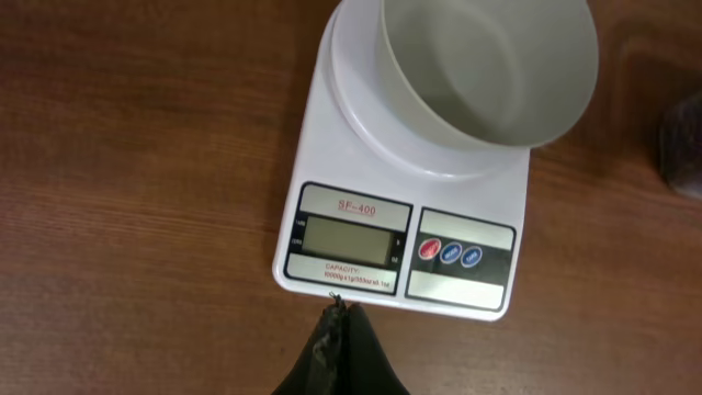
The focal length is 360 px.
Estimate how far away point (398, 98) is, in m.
0.175
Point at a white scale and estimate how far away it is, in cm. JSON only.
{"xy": [400, 239], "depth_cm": 21.5}
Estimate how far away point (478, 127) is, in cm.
20.7
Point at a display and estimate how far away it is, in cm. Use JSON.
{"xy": [342, 240], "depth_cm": 20.7}
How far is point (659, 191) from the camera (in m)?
0.297
